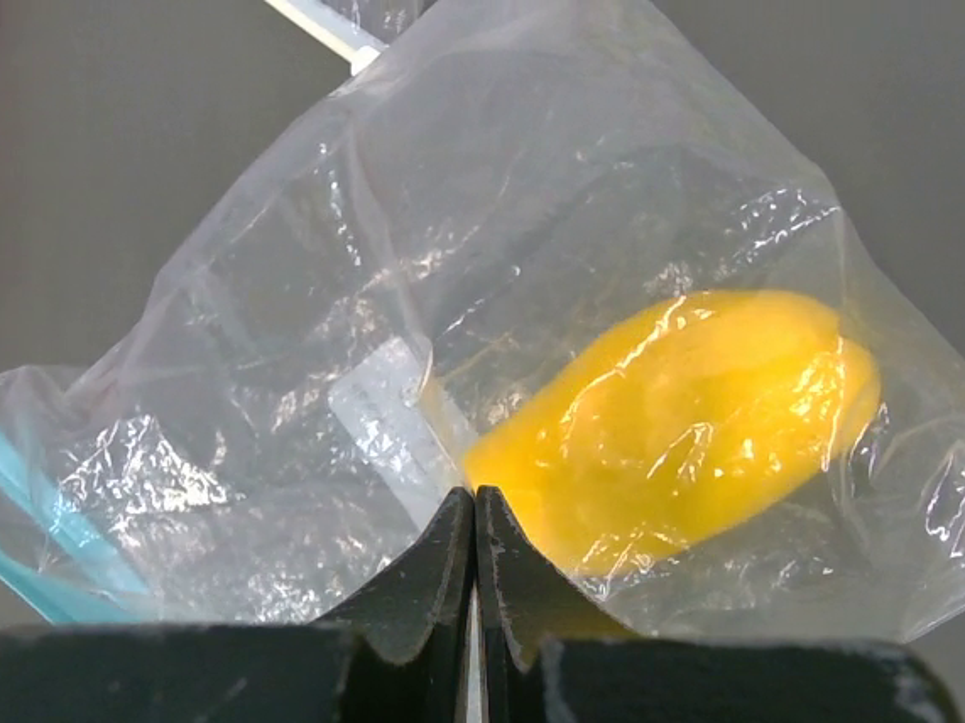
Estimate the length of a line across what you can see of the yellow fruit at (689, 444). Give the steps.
True size: about 7.2 cm
Opposite edges: (606, 333), (746, 520)
Size in pixels = sqrt((746 - 606)^2 + (520 - 333)^2) = 234 px
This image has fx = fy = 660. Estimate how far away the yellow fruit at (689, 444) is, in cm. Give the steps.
Depth = focal length * true size / size in pixels = 660 * 7.2 / 234 = 20.3 cm
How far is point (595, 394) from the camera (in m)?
0.210
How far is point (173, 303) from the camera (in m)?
0.306
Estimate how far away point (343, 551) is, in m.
0.268
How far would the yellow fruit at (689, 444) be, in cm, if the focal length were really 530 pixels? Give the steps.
Depth = focal length * true size / size in pixels = 530 * 7.2 / 234 = 16.3 cm
